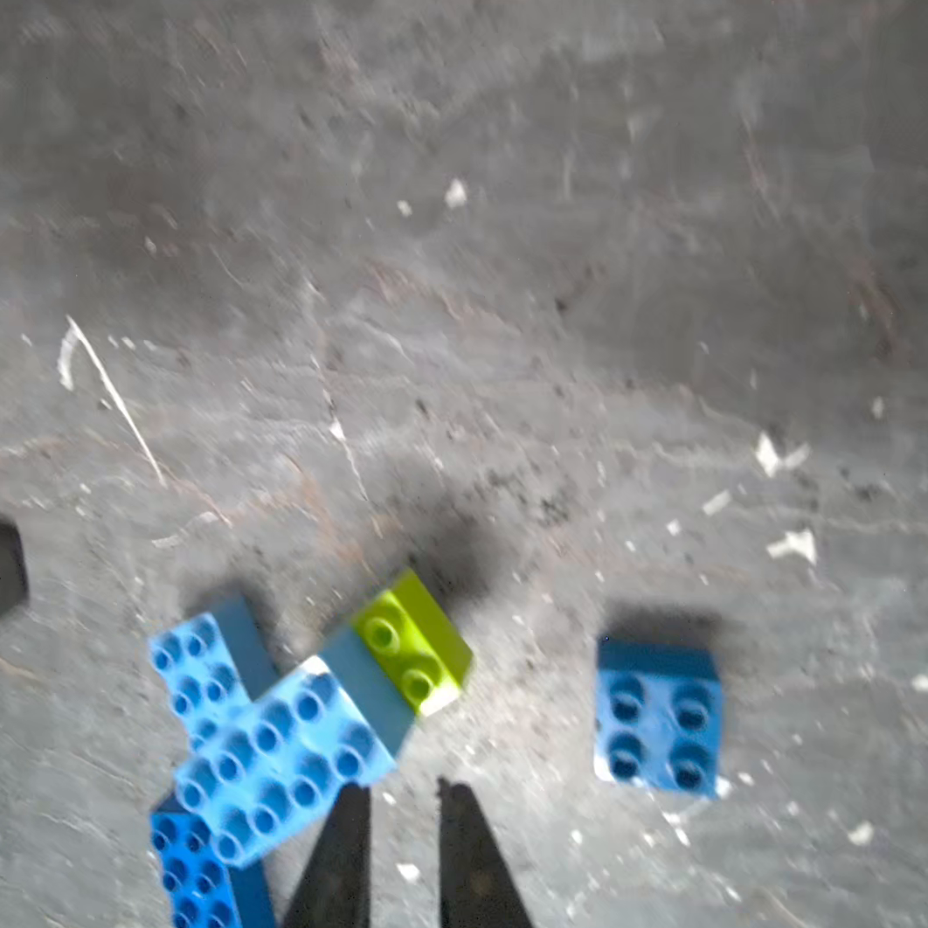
- width across the lime-green brick at pixel (421, 653): 2.3 centimeters
- real length of the lime-green brick at pixel (421, 653): 3.4 centimeters
- the small blue square brick at pixel (211, 660) / the lime-green brick at pixel (421, 653) distance: 8.8 centimeters
- camera proximity the small blue square brick at pixel (211, 660) vs the lime-green brick at pixel (421, 653): the lime-green brick
